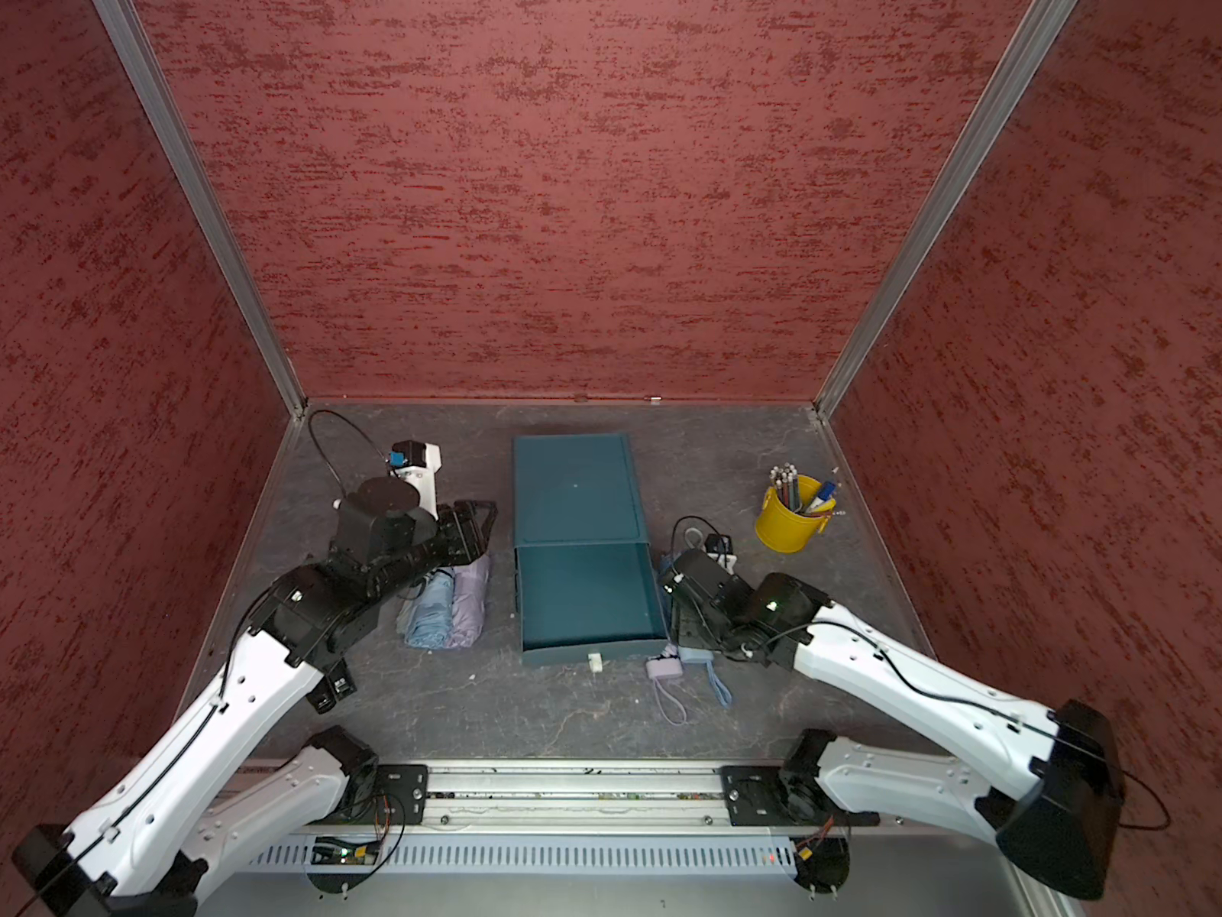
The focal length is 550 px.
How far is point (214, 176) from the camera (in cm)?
88.8
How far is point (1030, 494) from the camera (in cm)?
75.8
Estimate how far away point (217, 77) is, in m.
0.78
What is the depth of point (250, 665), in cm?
44.7
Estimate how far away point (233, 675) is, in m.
0.44
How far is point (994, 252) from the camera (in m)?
0.81
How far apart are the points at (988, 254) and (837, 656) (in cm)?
71.4
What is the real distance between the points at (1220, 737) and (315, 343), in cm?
138.4
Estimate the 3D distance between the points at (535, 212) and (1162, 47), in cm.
75.7
